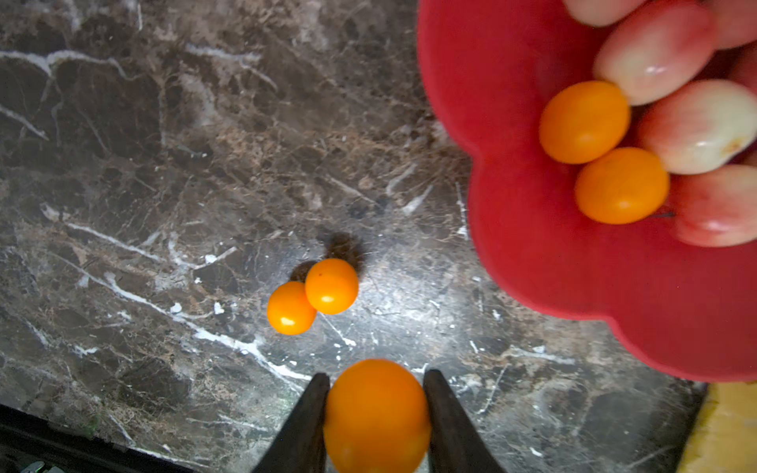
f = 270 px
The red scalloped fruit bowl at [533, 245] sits 91 mm from the gripper's fingertips.
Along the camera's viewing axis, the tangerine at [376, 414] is 74 mm out.
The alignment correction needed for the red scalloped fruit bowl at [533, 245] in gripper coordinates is 72 mm right and 28 mm up.
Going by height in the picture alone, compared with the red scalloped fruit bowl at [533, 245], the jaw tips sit lower.
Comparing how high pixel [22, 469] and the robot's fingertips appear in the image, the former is lower.
